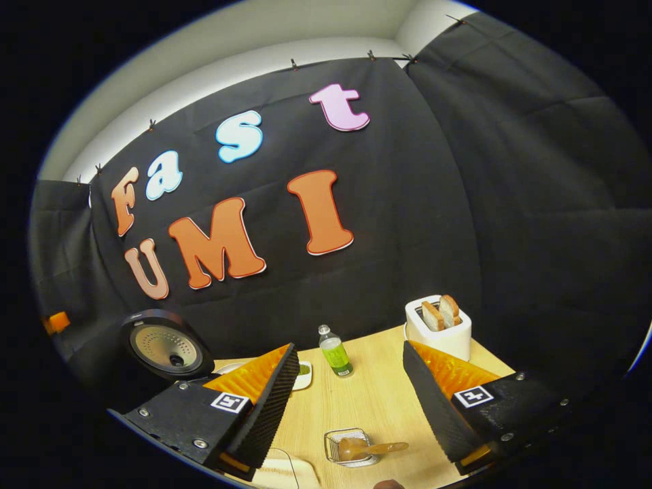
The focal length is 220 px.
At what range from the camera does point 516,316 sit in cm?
51.3

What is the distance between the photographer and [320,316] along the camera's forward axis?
755 millimetres

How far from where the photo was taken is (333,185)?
27.49 inches

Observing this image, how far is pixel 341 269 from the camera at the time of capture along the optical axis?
0.731 meters

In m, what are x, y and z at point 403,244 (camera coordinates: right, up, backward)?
(0.264, 0.002, -0.716)

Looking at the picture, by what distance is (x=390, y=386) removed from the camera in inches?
16.46

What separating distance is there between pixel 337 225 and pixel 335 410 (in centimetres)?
62.5

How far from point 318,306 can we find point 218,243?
17.45 inches

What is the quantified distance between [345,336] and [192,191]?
861 mm

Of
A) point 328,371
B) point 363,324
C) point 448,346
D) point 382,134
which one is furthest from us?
point 363,324

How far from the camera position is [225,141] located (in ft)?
2.228

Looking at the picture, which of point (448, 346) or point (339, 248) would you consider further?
point (339, 248)

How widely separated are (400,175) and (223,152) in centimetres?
65.5

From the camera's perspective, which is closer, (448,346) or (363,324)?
(448,346)

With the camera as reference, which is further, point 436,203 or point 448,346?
point 436,203

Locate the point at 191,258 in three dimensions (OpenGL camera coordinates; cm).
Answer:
(-52.3, -5.6, -72.9)

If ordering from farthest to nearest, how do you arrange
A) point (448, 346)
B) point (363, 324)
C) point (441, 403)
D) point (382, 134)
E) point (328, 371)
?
point (363, 324)
point (382, 134)
point (328, 371)
point (448, 346)
point (441, 403)

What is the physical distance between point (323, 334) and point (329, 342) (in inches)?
1.13

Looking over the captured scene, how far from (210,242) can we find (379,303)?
2.201 feet

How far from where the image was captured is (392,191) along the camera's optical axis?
694 millimetres

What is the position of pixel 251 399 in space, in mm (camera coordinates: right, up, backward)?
(-37, -81, -73)

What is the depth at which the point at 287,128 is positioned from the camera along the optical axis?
2.209 feet

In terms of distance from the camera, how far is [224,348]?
2.603ft
